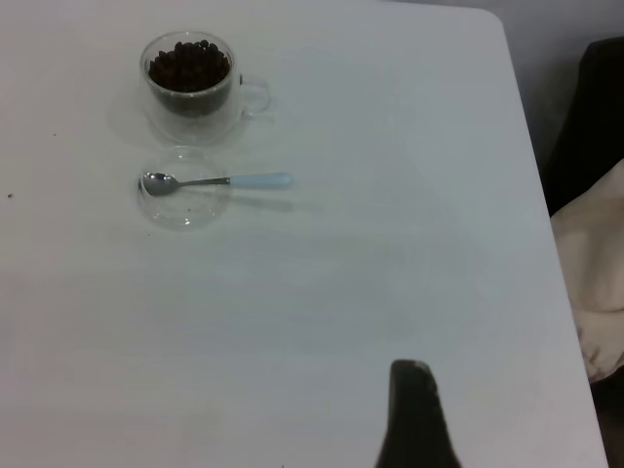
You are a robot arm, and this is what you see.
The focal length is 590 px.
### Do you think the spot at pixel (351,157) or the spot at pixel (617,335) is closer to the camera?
The spot at pixel (351,157), it seems.

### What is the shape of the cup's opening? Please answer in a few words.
Round

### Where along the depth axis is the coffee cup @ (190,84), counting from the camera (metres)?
It's about 0.550 meters away.

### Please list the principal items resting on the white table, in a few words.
Glass cup of dark beans, clear round dish, spoon

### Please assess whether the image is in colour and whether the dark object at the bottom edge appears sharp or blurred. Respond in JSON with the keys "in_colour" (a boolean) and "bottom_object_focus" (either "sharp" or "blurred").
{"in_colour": true, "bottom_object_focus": "blurred"}

